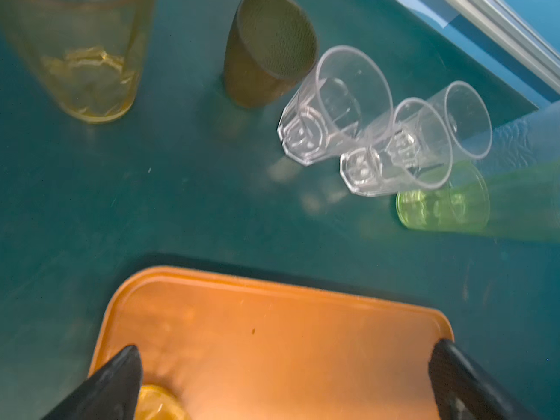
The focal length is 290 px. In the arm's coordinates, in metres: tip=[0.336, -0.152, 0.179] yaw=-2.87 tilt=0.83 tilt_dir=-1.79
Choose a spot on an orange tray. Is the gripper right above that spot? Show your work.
Orange tray: pixel (255, 349)
Going straight down, the gripper lands at: (191, 302)
Gap right in the image ≈ 0.057 m
Gap up in the image ≈ -0.039 m
Image right, in the arm's axes = (cos(yaw), sin(yaw)) = (cos(-2.87), sin(-2.87)) = (-0.963, -0.268)
Image up, in the arm's axes = (-sin(yaw), cos(yaw)) = (0.268, -0.963)
Move = gap right × image right + gap up × image up = 0.057 × (-0.963, -0.268) + (-0.039) × (0.268, -0.963) = (-0.065, 0.022) m
Goal = tip + move = (0.336, -0.152) + (-0.065, 0.022) = (0.271, -0.130) m
Length of the move = √((-0.065)² + 0.022²) = 0.069 m
Lined up (within 0.02 m)? 0.069 ≥ 0.02, so no
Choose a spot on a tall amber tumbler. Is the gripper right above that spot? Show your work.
Tall amber tumbler: pixel (58, 16)
Going straight down, the gripper lands at: (191, 302)
Gap right in the image ≈ -0.082 m
Gap up in the image ≈ 0.117 m
Image right, in the arm's axes = (cos(yaw), sin(yaw)) = (cos(-2.87), sin(-2.87)) = (-0.963, -0.268)
Image up, in the arm's axes = (-sin(yaw), cos(yaw)) = (0.268, -0.963)
Move = gap right × image right + gap up × image up = -0.082 × (-0.963, -0.268) + 0.117 × (0.268, -0.963) = (0.110, -0.091) m
Goal = tip + move = (0.336, -0.152) + (0.110, -0.091) = (0.446, -0.243) m
Length of the move = √(0.110² + (-0.091)²) = 0.143 m
Lined up (within 0.02 m)? 0.143 ≥ 0.02, so no
